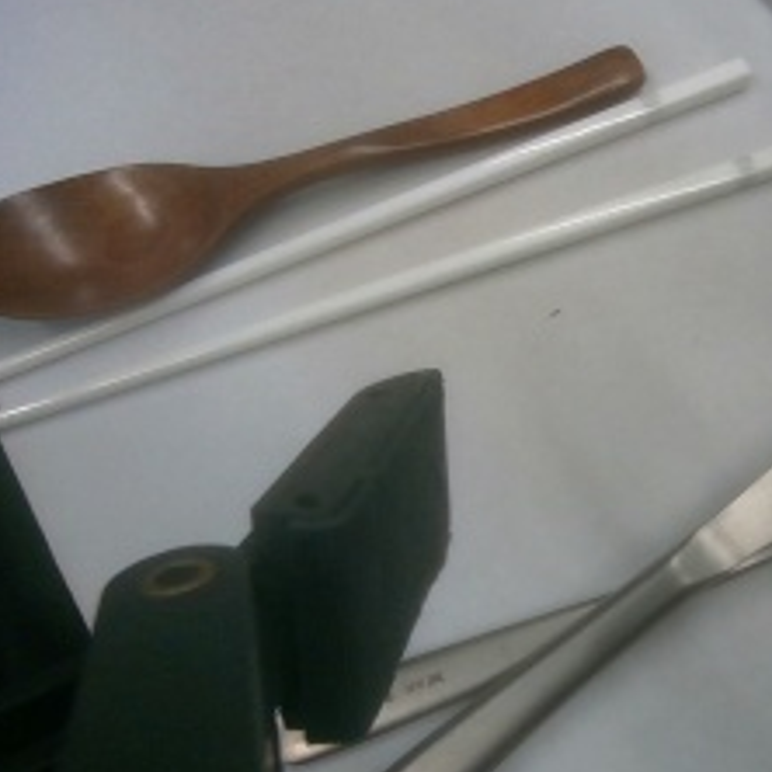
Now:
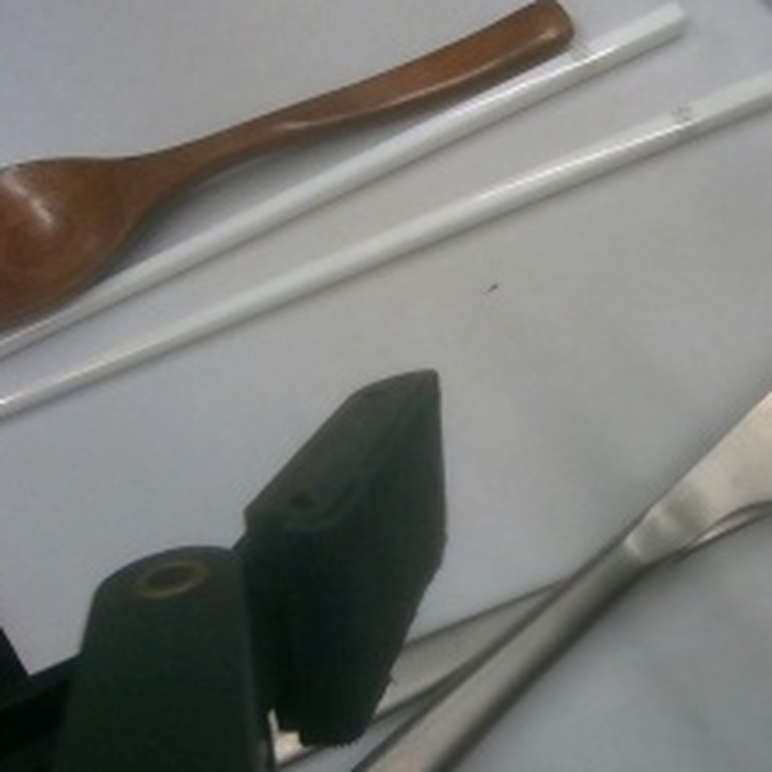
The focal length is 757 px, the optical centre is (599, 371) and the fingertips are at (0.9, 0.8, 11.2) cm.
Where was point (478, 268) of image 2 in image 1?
[541, 294]
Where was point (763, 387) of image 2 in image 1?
out of view
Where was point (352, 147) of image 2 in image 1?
[432, 172]
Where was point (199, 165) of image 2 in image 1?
[291, 178]
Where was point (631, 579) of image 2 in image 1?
[674, 598]
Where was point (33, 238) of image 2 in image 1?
[129, 235]
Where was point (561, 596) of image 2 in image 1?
[609, 608]
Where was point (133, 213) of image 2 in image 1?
[226, 219]
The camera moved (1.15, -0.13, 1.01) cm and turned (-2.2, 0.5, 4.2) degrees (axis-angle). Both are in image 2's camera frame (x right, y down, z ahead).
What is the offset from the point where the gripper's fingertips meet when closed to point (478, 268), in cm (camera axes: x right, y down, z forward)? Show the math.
Match in image 1: (541, 294)
Lens distortion: small
With the camera's turn undone = (541, 294) rotated by (2.2, -0.5, -4.2) degrees = (527, 269)
Disparity in x = 527 - 478 = 49 px
Pixels from centre = 527 - 599 = -72 px
Depth = (focal length · move right - pixels from centre · move ahead) / disparity = (757 · 1.15 - (-72) · 1.01) / 49 = (870.55 - (-72.72)) / 49 = 943.27 / 49 = 19.3 cm
Right of the camera = (x - centre x) · depth / focal length = (478 - 599) · 19.3 / 757 = -3.1 cm
Down from the camera = (y - centre y) · depth / focal length = (268 - 371) · 19.3 / 757 = -2.6 cm
From the fingertips = (right, down, depth) - fingertips = (-3.1, -2.6, 19.3) - (0.9, 0.8, 11.2) = (-4.0, -3.4, 8.1) cm
Is that point where the fingertips would close? no
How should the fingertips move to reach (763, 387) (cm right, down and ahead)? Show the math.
Match in image 1: out of view, so can't triangulate
Depth ≈ 17.9 cm
Right of the camera = (x - centre x) · depth / focal length = (763 - 599) · 17.9 / 757 = 3.9 cm
Down from the camera = (y - centre y) · depth / focal length = (387 - 371) · 17.9 / 757 = 0.4 cm
From the fingertips = (right, down, depth) - fingertips = (3.9, 0.4, 17.9) - (0.9, 0.8, 11.2) = (3.0, -0.4, 6.7) cm
Is that point where the fingertips would close? no
